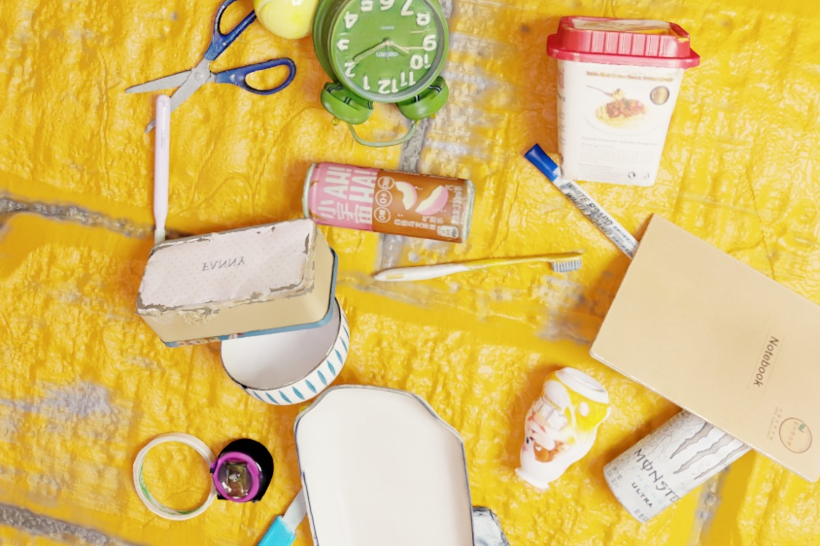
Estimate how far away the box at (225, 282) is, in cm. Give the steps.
Opposite edges: (136, 298), (336, 269)
Physical size across the view ≈ 18.0 cm
Size in the image = sqrt((336 - 136)^2 + (298 - 269)^2) = 202 px
Focal length ≈ 890 px
Depth = focal length * physical size / size in the image = 890 * 18.0 / 202 = 79.3 cm
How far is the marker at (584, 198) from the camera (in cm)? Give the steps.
Opposite edges: (528, 149), (635, 253)
Physical size across the view ≈ 13.2 cm
Size in the image = sqrt((635 - 528)^2 + (253 - 149)^2) = 149 px
Depth = focal length * physical size / size in the image = 890 * 13.2 / 149 = 78.8 cm
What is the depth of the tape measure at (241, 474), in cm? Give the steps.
Opposite edges: (241, 438), (241, 502)
Physical size across the view ≈ 6.1 cm
Size in the image = 502 - 438 = 64 px
Depth = focal length * physical size / size in the image = 890 * 6.1 / 64 = 84.8 cm
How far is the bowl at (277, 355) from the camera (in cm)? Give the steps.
Opposite edges: (225, 370), (349, 328)
Physical size across the view ≈ 11.9 cm
Size in the image = sqrt((349 - 225)^2 + (370 - 328)^2) = 131 px
Depth = focal length * physical size / size in the image = 890 * 11.9 / 131 = 80.8 cm
